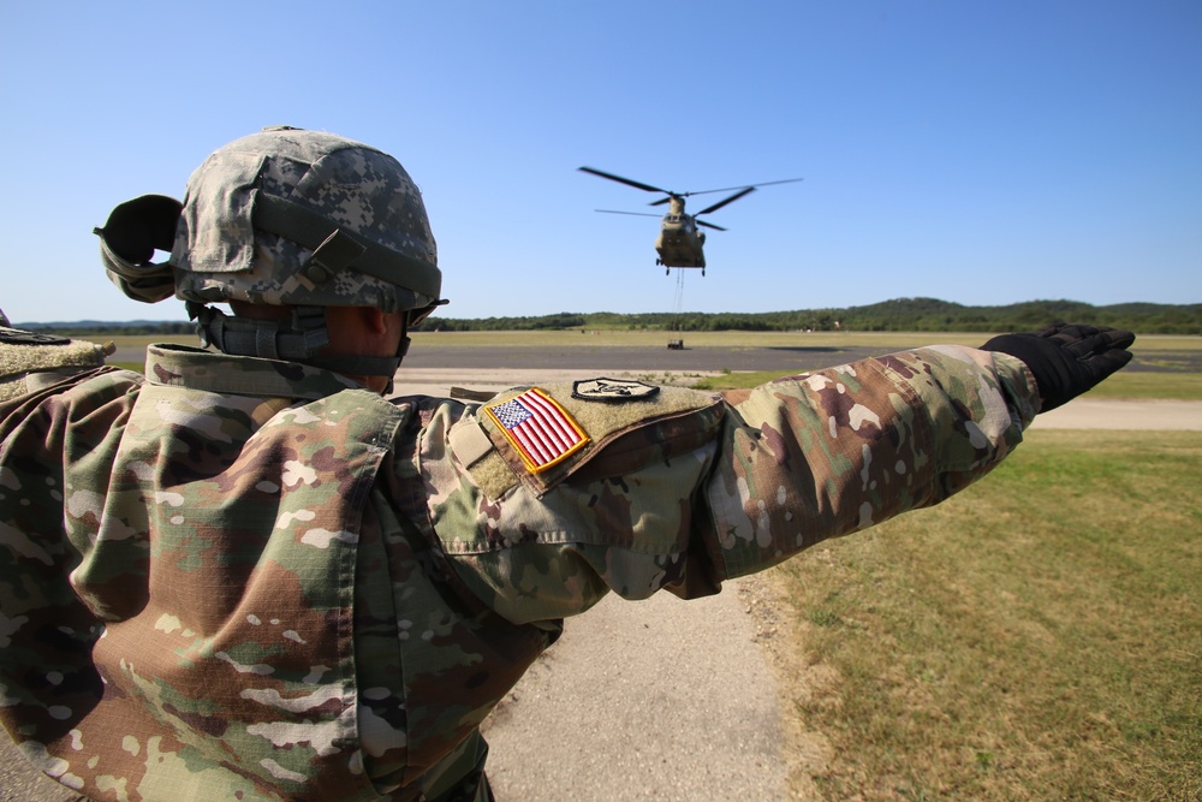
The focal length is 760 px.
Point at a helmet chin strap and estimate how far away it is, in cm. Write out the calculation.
Pixel: (289, 339)
Edges: (188, 315), (399, 363)
Size in the image = √((399 - 188)² + (363 - 315)²) = 216 px
Physical size ≈ 21.8 cm
Depth = focal length · physical size / size in the image = 760 · 21.8 / 216 = 76.7 cm
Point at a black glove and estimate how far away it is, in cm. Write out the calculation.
Pixel: (1066, 357)
Edges: (982, 349), (1130, 355)
Size in the image = √((1130 - 982)² + (355 - 349)²) = 148 px
Physical size ≈ 14.8 cm
Depth = focal length · physical size / size in the image = 760 · 14.8 / 148 = 76.0 cm
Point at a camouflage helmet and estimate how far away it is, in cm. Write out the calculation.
Pixel: (304, 227)
Edges: (182, 215), (434, 242)
Size in the image = √((434 - 182)² + (242 - 215)²) = 253 px
Physical size ≈ 25.8 cm
Depth = focal length · physical size / size in the image = 760 · 25.8 / 253 = 77.5 cm
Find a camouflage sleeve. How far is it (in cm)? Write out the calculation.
Pixel: (719, 481)
Edges: (445, 544), (1036, 404)
Size in the image = √((1036 - 445)² + (544 - 404)²) = 607 px
Physical size ≈ 50.1 cm
Depth = focal length · physical size / size in the image = 760 · 50.1 / 607 = 62.7 cm
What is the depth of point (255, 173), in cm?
75.1
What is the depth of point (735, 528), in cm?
62.1
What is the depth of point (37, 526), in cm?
70.4
